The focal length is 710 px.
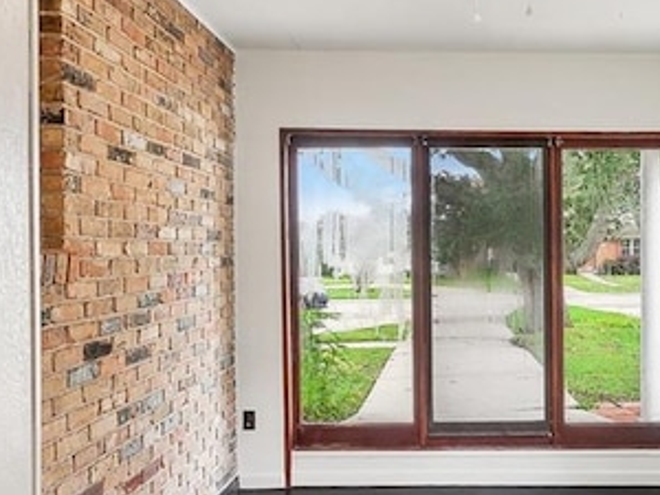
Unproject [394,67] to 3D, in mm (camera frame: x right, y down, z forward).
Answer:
(402, -1067, 4249)

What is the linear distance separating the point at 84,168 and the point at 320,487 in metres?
2.47

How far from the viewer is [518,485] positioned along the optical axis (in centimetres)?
407

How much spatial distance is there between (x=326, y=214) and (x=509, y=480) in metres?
1.95

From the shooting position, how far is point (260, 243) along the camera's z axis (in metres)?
4.37

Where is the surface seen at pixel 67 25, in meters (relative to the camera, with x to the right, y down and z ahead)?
(-0.84, -0.73, 2.58)

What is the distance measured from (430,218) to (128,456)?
2.17 m

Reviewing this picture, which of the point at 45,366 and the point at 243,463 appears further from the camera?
the point at 243,463

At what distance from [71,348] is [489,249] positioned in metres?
2.52

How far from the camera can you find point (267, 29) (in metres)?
3.94

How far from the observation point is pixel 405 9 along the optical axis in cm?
348

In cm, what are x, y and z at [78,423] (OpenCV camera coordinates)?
(-82, 60, 258)

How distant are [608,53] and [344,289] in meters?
2.12

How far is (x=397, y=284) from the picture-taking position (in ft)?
14.3

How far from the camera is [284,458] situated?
4.32 m

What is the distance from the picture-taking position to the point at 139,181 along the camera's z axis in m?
3.10

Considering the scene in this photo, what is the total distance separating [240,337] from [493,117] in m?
1.99

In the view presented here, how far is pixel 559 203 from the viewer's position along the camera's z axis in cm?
417

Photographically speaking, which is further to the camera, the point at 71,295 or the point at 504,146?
the point at 504,146

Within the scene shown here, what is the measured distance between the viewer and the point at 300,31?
394 cm

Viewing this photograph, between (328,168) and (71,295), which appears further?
(328,168)
